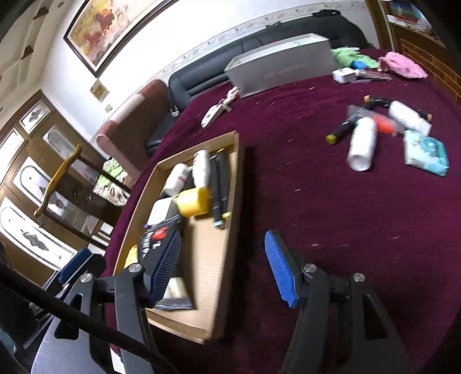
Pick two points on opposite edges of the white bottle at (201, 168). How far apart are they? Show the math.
Real span ≈ 3.2 cm
Edges: (192, 168), (210, 168)
Span in the image = 210 - 192 = 18 px
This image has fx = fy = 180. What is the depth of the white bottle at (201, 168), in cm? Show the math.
Depth = focal length * real span / span in the image = 180 * 3.2 / 18 = 32.0 cm
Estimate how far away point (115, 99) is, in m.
1.885
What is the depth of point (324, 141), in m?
0.235
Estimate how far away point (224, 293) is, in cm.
15.8
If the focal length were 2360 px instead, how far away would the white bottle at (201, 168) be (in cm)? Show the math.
Depth = focal length * real span / span in the image = 2360 * 3.2 / 18 = 419.6 cm
